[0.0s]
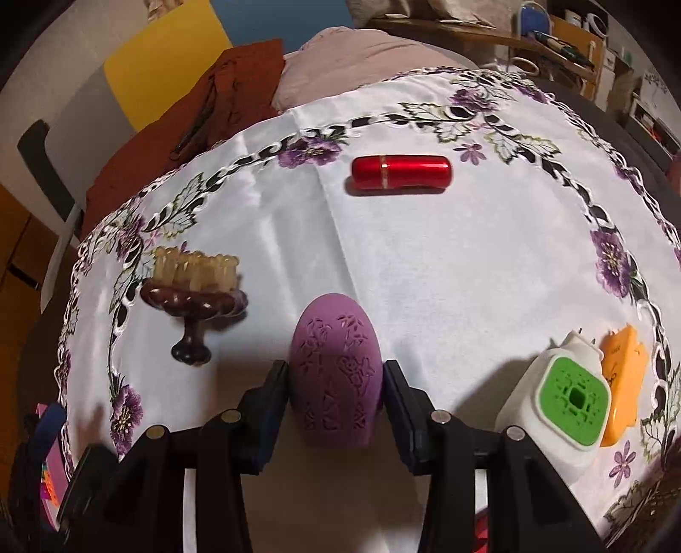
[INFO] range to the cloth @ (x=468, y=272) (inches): 5
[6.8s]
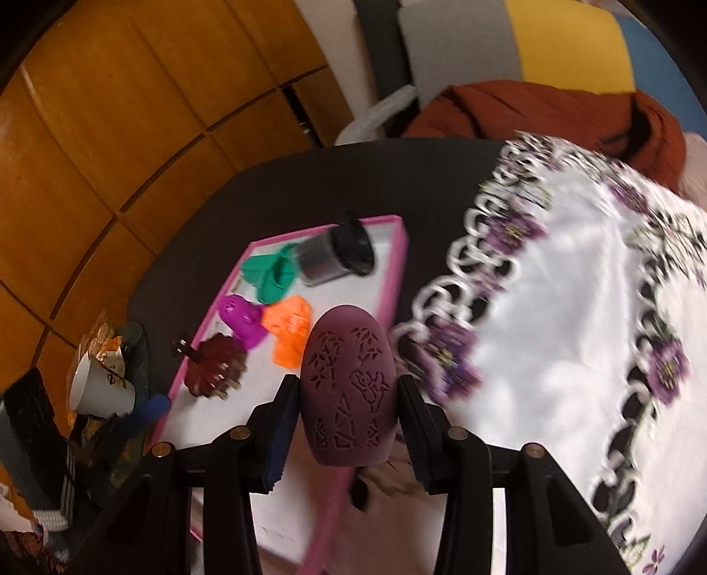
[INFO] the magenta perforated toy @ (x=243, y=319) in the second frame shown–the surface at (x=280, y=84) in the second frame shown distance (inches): 43
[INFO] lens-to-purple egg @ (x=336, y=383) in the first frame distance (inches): 4
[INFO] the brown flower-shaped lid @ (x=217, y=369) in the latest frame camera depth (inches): 8
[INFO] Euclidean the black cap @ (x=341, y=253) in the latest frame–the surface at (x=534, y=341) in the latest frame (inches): 6
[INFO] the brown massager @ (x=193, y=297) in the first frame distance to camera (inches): 4
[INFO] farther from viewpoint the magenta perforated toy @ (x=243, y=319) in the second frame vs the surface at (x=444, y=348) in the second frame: magenta perforated toy @ (x=243, y=319) in the second frame
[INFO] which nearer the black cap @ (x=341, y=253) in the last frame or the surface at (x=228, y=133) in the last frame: black cap @ (x=341, y=253) in the last frame
